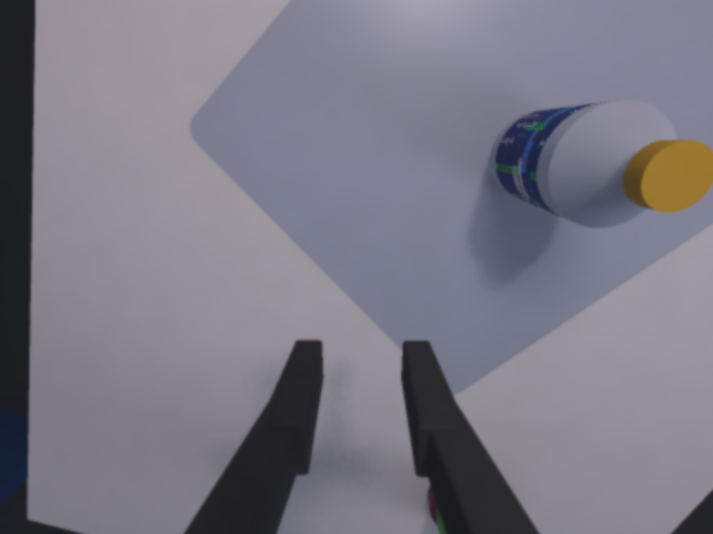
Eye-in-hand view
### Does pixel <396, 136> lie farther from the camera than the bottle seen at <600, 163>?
yes

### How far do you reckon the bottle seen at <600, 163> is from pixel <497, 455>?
350 millimetres

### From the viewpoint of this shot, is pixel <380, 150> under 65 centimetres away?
yes

